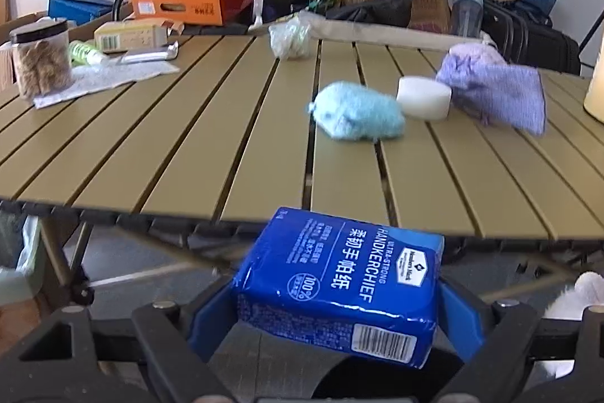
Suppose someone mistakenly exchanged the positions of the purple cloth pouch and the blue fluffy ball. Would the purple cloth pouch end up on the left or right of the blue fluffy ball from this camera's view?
Left
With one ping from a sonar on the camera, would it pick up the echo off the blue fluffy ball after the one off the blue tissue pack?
Yes
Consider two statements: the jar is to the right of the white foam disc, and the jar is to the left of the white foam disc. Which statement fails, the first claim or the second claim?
The first claim
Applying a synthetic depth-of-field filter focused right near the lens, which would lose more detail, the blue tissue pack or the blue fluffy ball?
The blue fluffy ball
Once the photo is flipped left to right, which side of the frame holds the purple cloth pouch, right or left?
Left
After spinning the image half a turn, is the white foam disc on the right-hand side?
No
